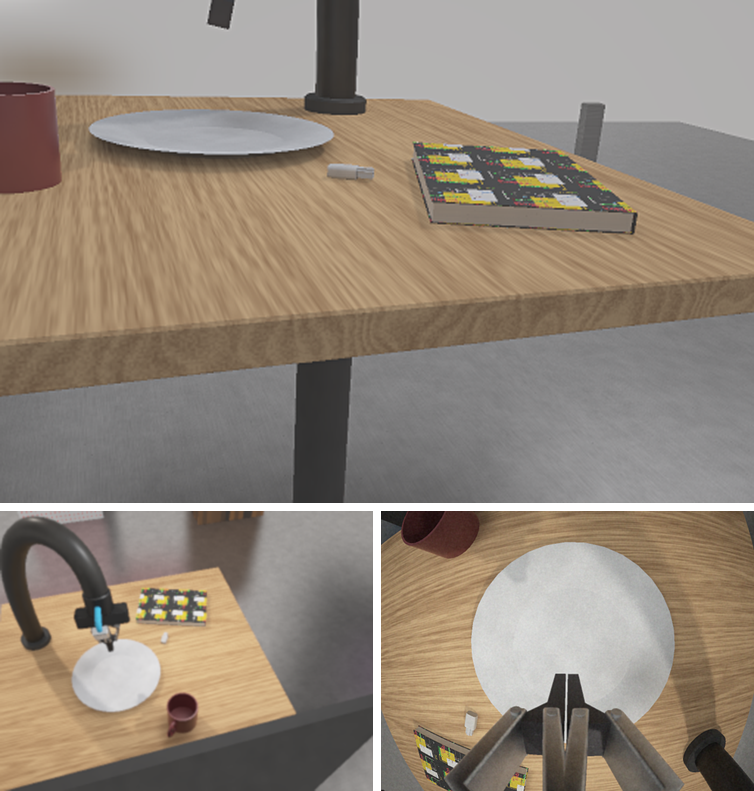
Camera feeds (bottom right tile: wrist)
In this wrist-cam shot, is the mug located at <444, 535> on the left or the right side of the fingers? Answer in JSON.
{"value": "left"}

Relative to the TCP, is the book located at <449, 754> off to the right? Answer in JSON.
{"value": false}

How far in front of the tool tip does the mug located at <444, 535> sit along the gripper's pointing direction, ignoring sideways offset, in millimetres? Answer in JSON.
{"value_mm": 98}

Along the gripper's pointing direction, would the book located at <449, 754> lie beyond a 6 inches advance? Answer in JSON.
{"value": false}

